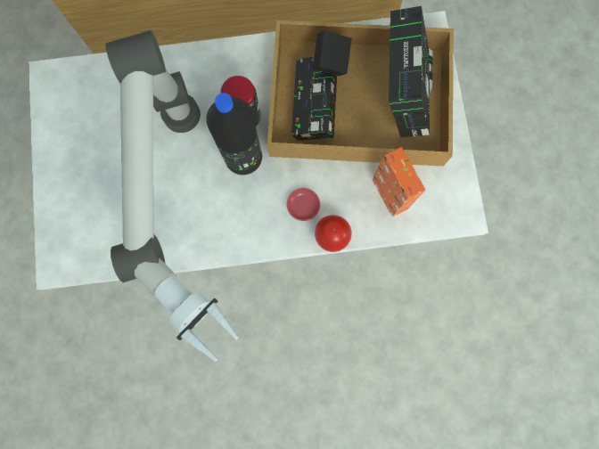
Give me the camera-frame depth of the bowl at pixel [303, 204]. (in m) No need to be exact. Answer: roughly 1.2 meters
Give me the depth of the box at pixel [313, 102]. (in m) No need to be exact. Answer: roughly 1.2 meters
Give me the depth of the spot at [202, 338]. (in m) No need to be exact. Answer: roughly 1.9 meters
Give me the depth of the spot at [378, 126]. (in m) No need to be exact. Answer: roughly 1.2 meters
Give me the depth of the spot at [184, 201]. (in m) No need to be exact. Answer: roughly 1.2 meters
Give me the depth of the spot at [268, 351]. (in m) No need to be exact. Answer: roughly 1.9 meters
